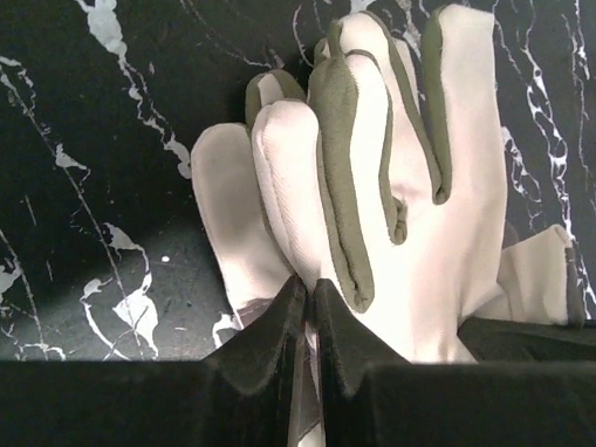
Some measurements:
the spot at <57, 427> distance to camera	3.2cm
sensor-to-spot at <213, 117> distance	19.2cm
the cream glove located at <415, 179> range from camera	19.6cm
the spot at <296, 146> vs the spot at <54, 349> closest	the spot at <296, 146>
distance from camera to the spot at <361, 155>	15.6cm
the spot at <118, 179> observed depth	17.3cm
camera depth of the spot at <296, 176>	13.1cm
